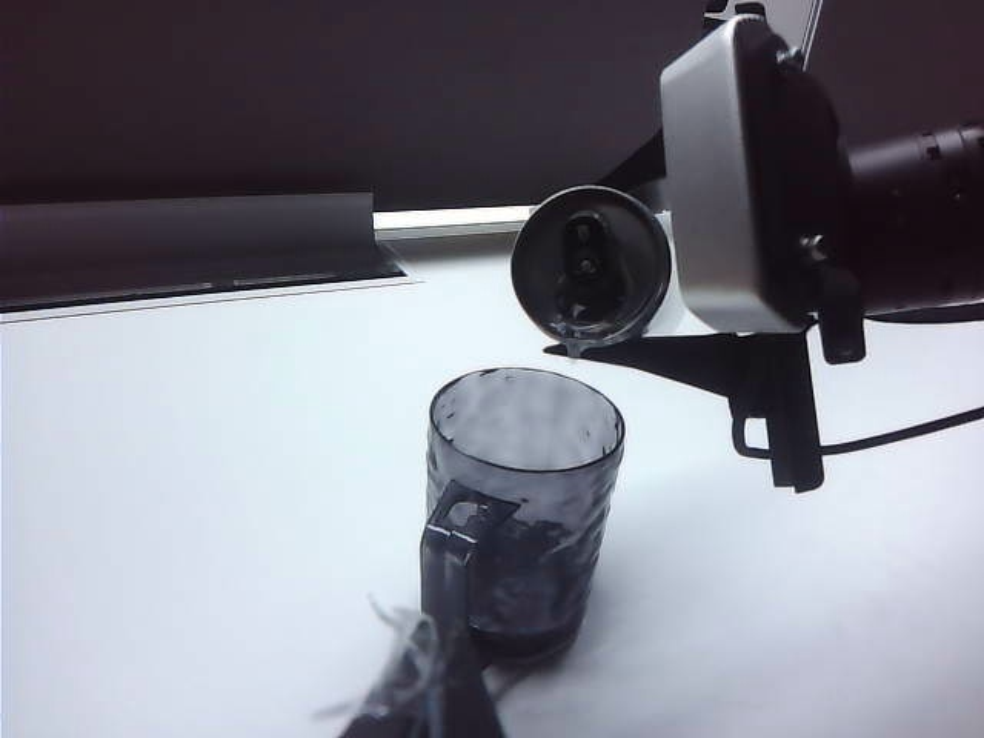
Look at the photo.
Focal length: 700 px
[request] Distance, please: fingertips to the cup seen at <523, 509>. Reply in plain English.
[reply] The separation between the fingertips and the cup seen at <523, 509> measures 5.9 inches.
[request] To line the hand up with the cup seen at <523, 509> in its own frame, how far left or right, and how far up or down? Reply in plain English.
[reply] In the gripper's own frame, pointing the fingers straight at the cup seen at <523, 509> calls for a shift of 0.6 inches right and 3.2 inches down.
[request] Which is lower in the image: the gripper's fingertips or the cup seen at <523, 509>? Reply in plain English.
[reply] In the image, the gripper's fingertips appear lower than the cup seen at <523, 509>.
